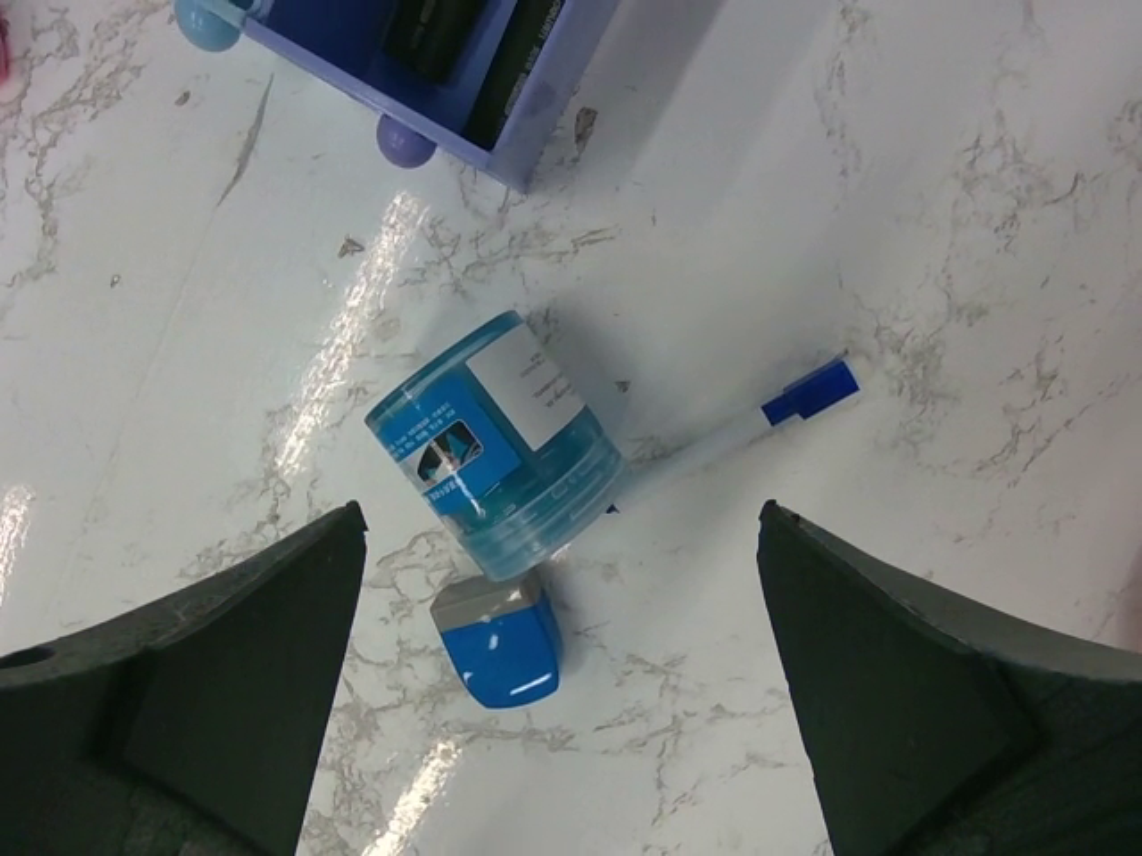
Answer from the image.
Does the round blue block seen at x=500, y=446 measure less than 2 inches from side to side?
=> no
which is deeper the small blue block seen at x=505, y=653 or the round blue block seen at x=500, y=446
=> the small blue block
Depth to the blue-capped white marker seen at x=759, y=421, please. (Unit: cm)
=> ~26.2 centimeters
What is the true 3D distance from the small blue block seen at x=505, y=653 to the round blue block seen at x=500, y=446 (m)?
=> ~0.103 meters
